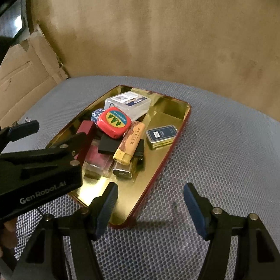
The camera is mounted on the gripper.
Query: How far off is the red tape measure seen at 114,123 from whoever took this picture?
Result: around 20.1 centimeters
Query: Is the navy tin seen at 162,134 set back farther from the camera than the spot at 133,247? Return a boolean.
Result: true
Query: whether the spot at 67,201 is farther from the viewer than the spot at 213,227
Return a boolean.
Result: true
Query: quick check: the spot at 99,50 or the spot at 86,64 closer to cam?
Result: the spot at 99,50
